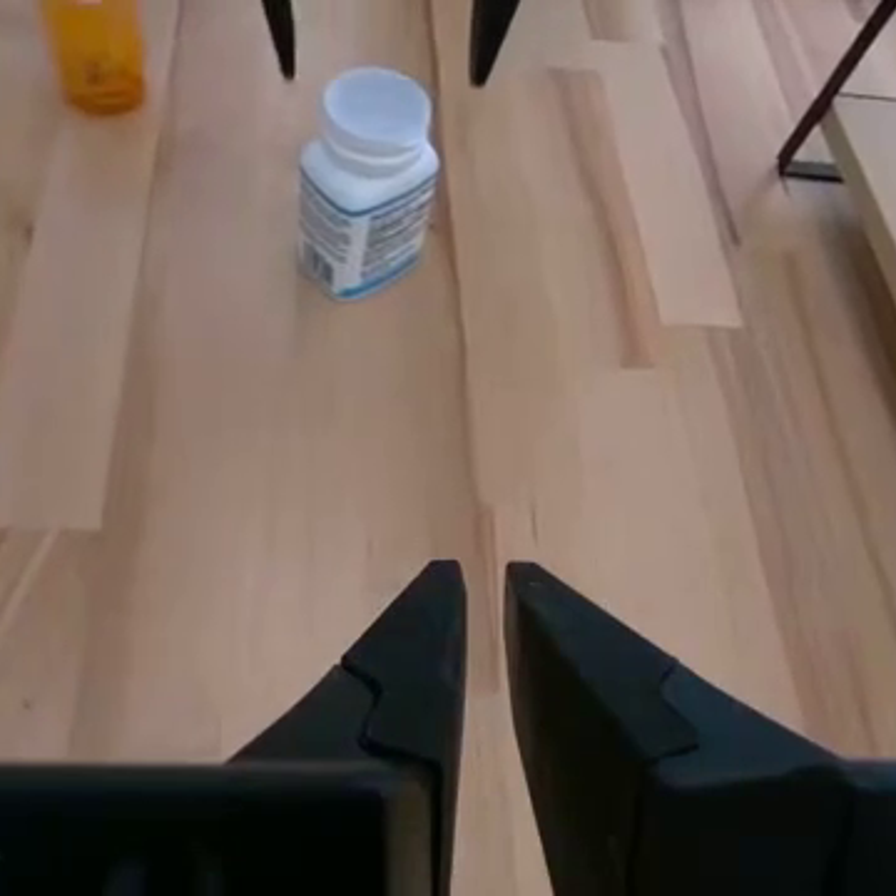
Which side of the white bottle near x=367, y=165 needs a block so the orange bottle near x=98, y=41 can't slide sideways into it, right or left, from the camera's view? Left
Pushing it away from the image centre, which direction does the orange bottle near x=98, y=41 go: right or left? Left
